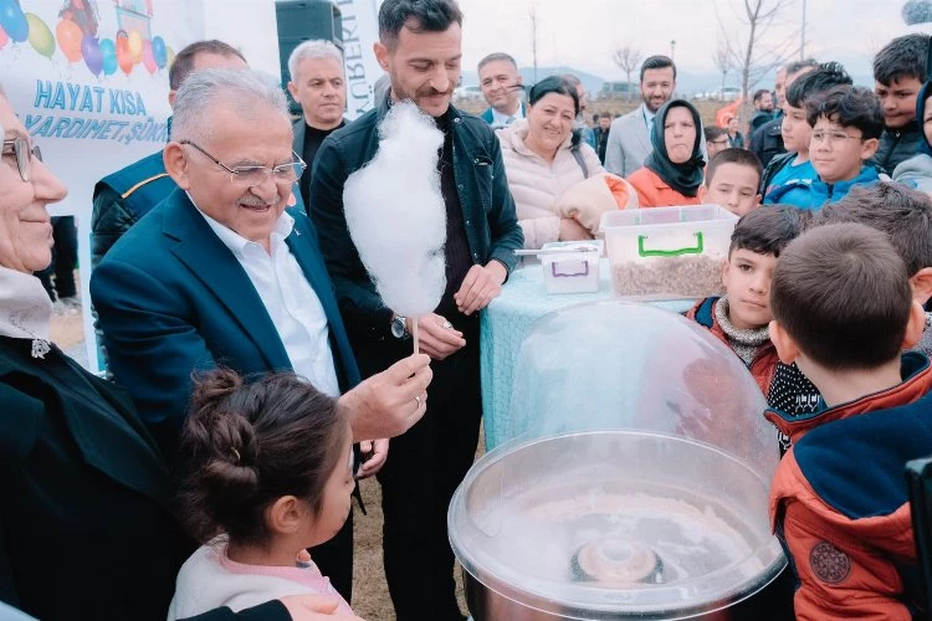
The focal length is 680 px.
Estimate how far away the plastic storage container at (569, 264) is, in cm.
220.9
